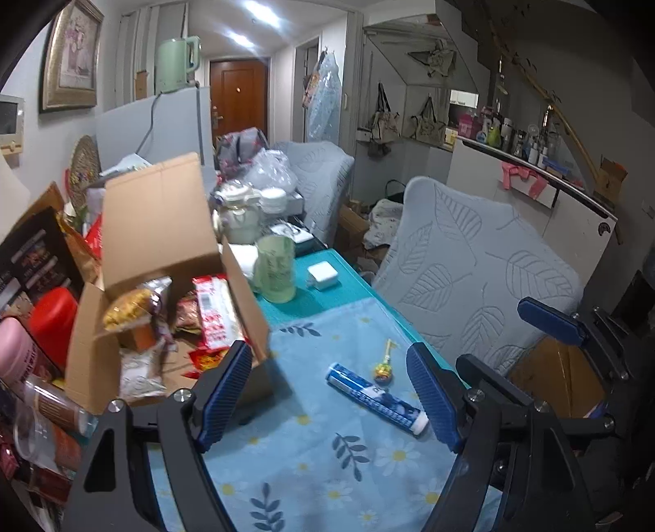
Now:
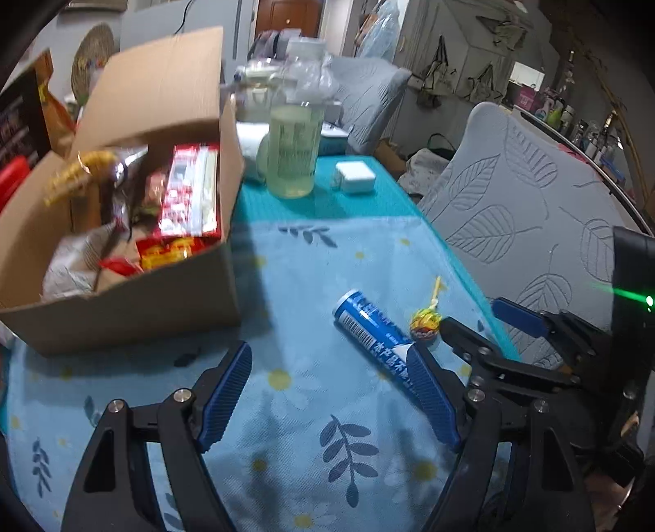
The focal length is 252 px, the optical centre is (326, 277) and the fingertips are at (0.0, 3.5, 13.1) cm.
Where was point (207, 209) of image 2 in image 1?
[235, 328]
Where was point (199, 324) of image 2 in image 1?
[250, 399]
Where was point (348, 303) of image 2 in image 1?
[333, 371]
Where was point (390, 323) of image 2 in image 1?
[358, 377]
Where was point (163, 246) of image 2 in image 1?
[214, 356]
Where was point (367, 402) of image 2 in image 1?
[354, 422]
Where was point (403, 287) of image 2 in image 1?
[367, 351]
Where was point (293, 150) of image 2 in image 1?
[278, 273]
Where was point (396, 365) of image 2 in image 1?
[365, 399]
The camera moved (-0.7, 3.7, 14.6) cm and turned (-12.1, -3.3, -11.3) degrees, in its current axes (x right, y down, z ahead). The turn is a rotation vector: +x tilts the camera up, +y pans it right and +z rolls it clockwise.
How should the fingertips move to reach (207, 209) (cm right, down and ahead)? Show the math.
Match in image 1: (235, 328)
Lens distortion: too large to triangulate
Estimated depth ≈ 20.4 cm
Right of the camera ≈ -10.7 cm
Down from the camera ≈ -6.1 cm
From the fingertips = (right, down, depth) − fingertips = (-10.7, -6.1, 20.4) − (0.0, 3.5, 13.1) = (-10.7, -9.6, 7.3) cm
Is that point where the fingertips would close? no
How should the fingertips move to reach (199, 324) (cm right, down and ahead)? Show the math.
Match in image 1: (250, 399)
Lens distortion: too large to triangulate
Estimated depth ≈ 16.6 cm
Right of the camera ≈ -9.3 cm
Down from the camera ≈ 3.5 cm
From the fingertips = (right, down, depth) − fingertips = (-9.3, 3.5, 16.6) − (0.0, 3.5, 13.1) = (-9.3, 0.0, 3.5) cm
Is that point where the fingertips would close? no
